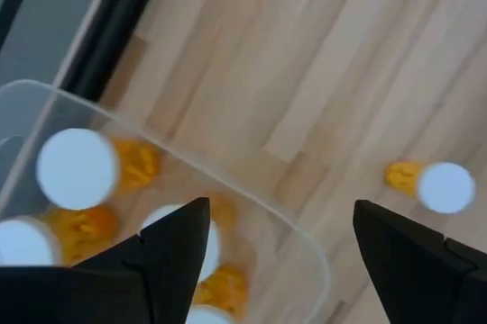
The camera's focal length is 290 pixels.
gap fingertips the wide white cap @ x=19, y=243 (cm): 14.3
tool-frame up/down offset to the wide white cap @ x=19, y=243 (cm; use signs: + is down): 3.4
